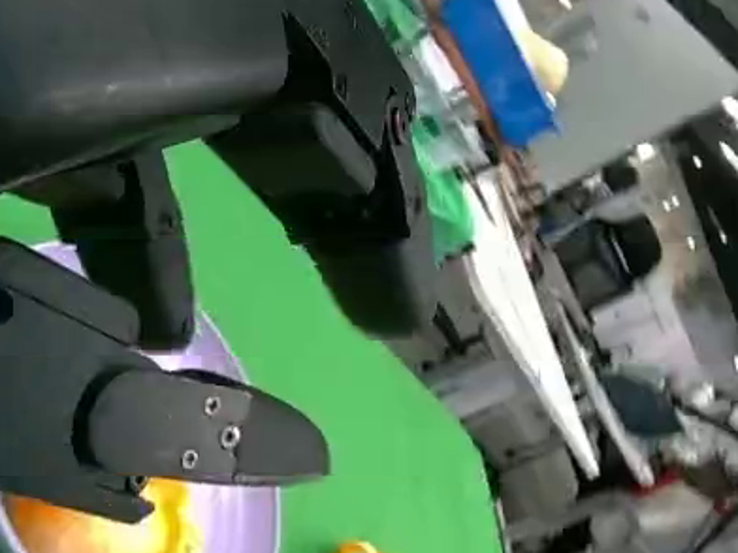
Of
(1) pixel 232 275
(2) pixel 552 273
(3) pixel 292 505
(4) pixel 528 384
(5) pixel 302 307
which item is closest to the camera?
(3) pixel 292 505

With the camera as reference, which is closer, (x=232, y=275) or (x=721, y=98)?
(x=232, y=275)

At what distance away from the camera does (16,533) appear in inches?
9.78

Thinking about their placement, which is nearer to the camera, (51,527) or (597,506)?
(51,527)

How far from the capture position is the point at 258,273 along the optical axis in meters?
0.578

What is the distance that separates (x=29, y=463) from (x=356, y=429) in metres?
0.510

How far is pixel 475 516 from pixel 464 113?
22.97 inches

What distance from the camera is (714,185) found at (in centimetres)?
511.2

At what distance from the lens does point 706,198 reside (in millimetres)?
5119

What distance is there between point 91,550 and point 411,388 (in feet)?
1.792

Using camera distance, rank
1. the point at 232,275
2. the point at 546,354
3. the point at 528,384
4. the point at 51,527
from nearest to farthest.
1. the point at 51,527
2. the point at 232,275
3. the point at 528,384
4. the point at 546,354

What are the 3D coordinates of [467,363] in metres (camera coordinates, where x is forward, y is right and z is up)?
(1.348, 0.174, -0.158)

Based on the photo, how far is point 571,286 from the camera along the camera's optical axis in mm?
3687

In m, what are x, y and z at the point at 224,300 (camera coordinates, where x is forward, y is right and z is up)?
(0.506, -0.100, -0.016)

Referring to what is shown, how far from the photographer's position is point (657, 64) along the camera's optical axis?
1424mm

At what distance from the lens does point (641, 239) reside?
3666mm

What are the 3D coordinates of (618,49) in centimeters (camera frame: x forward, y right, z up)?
(149.7, 48.1, 44.2)

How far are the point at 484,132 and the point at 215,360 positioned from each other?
0.767 metres

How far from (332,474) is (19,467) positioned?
0.439 m

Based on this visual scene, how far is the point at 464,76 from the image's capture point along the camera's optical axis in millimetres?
1051

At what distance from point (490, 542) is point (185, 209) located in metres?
0.492

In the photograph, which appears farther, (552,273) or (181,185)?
(552,273)

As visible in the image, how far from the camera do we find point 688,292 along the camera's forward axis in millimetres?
4934
